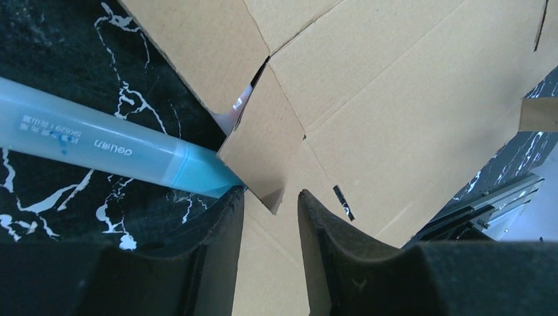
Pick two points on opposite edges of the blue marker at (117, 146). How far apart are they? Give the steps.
Real size ≈ 2.3 cm
Opposite edges: (110, 172), (126, 120)
Size in the image = sqrt((126 - 110)^2 + (172 - 120)^2) = 54 px
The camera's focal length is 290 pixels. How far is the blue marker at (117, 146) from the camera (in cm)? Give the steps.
Distance from the camera = focal length * real size / size in the image = 290 * 2.3 / 54 = 12.4 cm
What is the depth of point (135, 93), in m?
0.121
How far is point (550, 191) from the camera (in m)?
0.563
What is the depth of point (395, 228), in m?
0.320
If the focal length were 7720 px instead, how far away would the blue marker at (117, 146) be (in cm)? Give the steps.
Distance from the camera = focal length * real size / size in the image = 7720 * 2.3 / 54 = 328.8 cm
